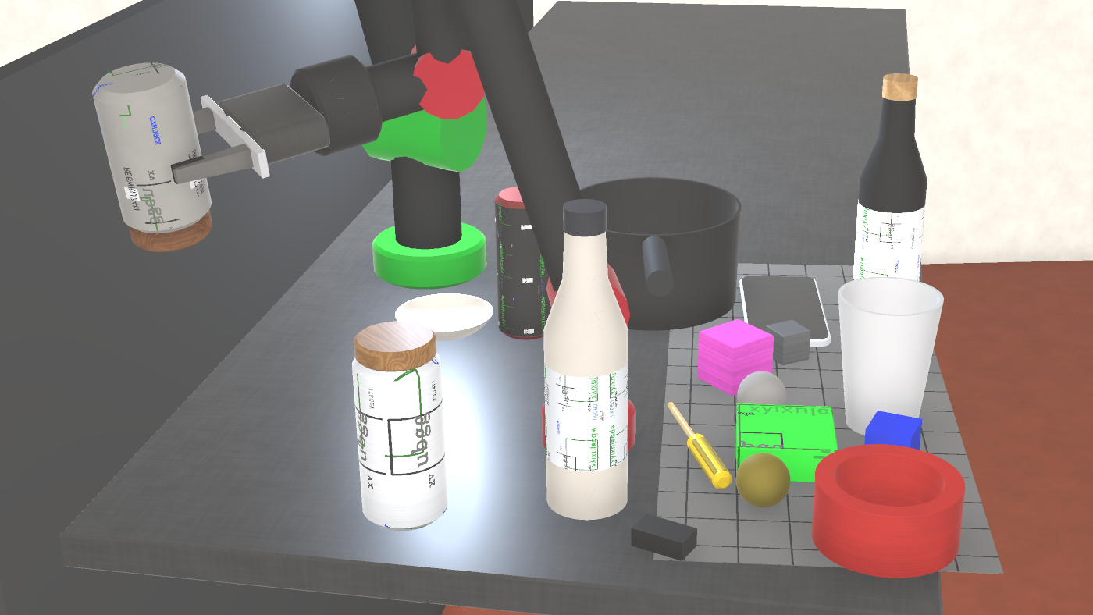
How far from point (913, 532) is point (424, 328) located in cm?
36.3

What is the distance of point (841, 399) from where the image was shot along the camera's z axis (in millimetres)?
1294

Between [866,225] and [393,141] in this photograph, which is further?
[393,141]

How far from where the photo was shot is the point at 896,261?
4.582 feet

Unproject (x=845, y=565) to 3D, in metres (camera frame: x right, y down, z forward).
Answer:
(0.204, 0.177, 1.055)

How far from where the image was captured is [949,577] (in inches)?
99.05

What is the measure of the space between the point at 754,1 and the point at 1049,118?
0.77 metres

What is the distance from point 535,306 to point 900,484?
0.41 meters

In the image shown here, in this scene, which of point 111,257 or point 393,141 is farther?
point 393,141

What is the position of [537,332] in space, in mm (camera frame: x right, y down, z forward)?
(-8, 23, 1414)

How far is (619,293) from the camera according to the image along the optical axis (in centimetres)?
114.8

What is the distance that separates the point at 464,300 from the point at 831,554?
521mm

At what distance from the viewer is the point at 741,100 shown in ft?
7.11

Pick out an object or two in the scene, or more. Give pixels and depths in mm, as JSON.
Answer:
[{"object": "can", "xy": [519, 270], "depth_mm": 1389}, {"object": "cup", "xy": [886, 346], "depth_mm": 1187}]

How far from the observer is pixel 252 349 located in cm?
141.1

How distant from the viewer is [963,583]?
250.0 cm

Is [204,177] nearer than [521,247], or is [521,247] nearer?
[204,177]

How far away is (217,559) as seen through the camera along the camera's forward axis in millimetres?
1098
